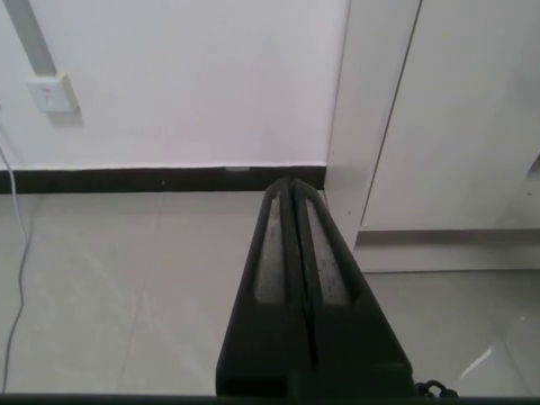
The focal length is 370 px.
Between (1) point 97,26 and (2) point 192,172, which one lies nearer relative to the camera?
(1) point 97,26

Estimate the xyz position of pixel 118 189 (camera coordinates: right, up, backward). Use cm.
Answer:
(-40.5, 3.4, -96.6)

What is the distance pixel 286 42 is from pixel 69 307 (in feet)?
2.358

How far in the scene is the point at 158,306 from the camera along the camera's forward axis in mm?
766

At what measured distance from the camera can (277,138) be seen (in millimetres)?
916

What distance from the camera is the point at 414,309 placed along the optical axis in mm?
785

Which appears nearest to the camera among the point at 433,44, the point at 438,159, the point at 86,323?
the point at 433,44

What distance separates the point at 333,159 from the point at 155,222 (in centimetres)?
47.0

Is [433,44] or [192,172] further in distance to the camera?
[192,172]

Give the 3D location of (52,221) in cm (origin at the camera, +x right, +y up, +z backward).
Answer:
(-55.2, -4.7, -90.7)

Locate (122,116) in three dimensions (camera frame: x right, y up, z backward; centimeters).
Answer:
(-34.7, 20.1, -84.7)

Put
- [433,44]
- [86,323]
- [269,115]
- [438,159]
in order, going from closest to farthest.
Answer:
1. [433,44]
2. [438,159]
3. [86,323]
4. [269,115]

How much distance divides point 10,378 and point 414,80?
0.856 metres

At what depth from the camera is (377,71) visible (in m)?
0.582

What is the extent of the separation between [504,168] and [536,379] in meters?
0.411

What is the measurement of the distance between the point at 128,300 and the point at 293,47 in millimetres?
639

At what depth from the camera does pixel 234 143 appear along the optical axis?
91.7 centimetres

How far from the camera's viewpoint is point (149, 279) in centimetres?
80.7

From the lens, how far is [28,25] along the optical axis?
27.41 inches

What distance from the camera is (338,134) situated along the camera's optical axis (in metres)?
0.842

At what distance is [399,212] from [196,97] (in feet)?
1.650

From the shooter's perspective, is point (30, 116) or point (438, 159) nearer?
point (438, 159)

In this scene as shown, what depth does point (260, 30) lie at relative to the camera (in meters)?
0.746
